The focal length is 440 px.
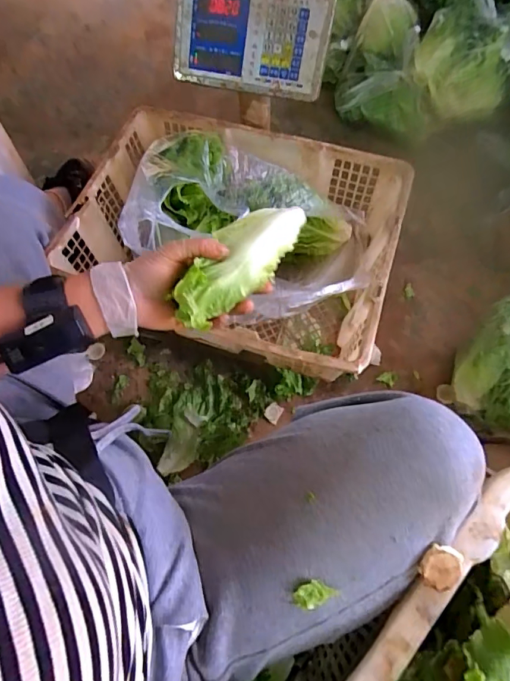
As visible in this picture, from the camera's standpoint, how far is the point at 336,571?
0.35 m

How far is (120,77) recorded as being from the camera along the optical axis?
1.17 meters

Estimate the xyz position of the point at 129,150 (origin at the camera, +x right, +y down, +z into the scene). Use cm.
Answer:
(-21.3, -32.3, 72.2)

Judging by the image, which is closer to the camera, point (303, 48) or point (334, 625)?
point (334, 625)

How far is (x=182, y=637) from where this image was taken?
1.207 ft

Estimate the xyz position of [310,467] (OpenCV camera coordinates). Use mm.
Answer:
(46, 104, 379)

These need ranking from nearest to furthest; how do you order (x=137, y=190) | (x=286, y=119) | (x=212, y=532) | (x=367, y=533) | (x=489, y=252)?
(x=367, y=533)
(x=212, y=532)
(x=137, y=190)
(x=489, y=252)
(x=286, y=119)

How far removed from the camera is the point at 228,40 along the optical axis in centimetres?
66.2

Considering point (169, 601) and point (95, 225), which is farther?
point (95, 225)

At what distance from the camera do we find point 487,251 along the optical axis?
2.878 ft

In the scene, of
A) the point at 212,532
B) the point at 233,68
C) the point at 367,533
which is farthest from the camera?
the point at 233,68

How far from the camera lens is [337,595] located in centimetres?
35.7

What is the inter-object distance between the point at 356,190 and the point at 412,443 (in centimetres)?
49.5

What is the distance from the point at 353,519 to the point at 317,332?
41.3cm

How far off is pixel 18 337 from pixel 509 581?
1.478 ft

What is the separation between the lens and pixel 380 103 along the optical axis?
97.7cm

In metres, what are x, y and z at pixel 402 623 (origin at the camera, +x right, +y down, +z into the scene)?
(0.112, 0.215, 0.358)

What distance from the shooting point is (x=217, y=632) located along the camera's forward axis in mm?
372

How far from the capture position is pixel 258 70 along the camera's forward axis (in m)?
0.66

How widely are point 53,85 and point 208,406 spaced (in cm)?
106.7

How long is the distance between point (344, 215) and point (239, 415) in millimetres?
378

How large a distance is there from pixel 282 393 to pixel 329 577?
1.431 ft

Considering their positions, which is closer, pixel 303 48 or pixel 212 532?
pixel 212 532
